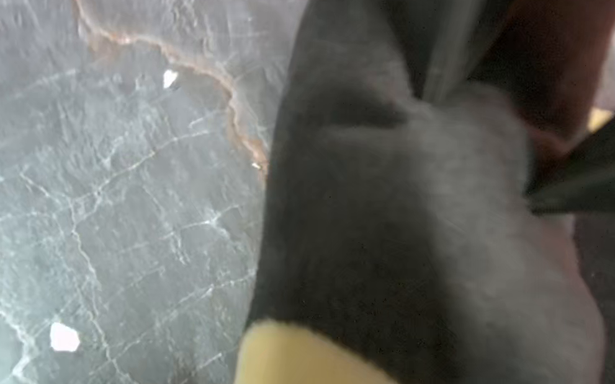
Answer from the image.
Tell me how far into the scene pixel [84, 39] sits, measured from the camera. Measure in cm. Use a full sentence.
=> Relative to the camera, pixel [84, 39] sits at a depth of 14.0 centimeters.
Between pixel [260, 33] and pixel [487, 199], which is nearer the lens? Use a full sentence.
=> Between pixel [487, 199] and pixel [260, 33], the lens is nearest to pixel [487, 199].
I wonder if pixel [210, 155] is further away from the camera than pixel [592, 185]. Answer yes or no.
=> yes
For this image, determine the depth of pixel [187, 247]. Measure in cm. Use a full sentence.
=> The camera is separated from pixel [187, 247] by 13.9 centimeters.
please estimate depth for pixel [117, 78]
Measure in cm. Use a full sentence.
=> Along the camera's viewing axis, pixel [117, 78] is 14.1 centimeters out.
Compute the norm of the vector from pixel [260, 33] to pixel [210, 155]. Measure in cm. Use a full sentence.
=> The estimated distance from pixel [210, 155] to pixel [260, 33] is 5.0 centimeters.
